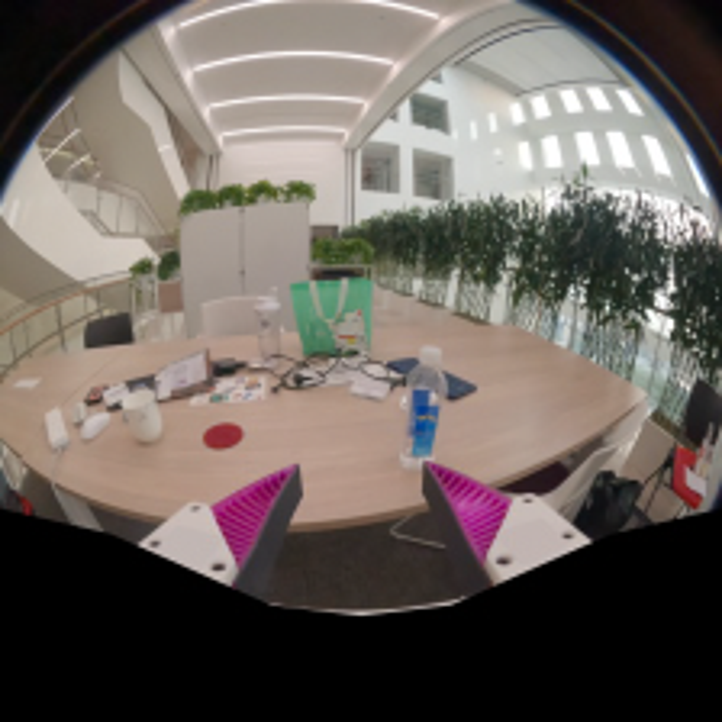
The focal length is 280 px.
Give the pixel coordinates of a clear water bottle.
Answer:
[423, 410]

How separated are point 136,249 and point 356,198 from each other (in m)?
5.362

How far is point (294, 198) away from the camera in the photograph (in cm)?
277.3

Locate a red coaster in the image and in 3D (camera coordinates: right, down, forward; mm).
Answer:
(224,433), at (-285, 152, 515)

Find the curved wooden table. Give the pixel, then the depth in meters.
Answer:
[323,468], 0.446 meters

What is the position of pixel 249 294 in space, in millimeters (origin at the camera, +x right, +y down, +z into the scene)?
(-1296, -740, 2995)

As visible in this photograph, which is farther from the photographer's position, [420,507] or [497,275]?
[497,275]

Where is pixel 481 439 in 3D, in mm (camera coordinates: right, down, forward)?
(242, 164, 520)

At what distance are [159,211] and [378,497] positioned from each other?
24.957ft

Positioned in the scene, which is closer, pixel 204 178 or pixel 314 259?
pixel 314 259

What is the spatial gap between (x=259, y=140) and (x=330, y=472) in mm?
8197

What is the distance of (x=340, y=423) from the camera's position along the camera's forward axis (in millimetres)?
580

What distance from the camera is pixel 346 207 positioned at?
6.537 m

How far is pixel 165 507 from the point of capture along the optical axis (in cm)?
30.4

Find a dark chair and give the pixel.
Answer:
(601, 501)

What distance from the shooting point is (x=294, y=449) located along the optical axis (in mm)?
490

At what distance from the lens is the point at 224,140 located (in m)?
4.962

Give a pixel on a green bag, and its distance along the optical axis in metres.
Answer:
[333,317], 0.907 metres

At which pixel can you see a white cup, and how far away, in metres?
(143, 420), 0.415 metres

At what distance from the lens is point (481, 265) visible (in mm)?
2970

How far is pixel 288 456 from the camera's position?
469mm

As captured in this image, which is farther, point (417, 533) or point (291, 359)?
point (417, 533)

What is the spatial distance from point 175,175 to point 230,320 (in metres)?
6.373
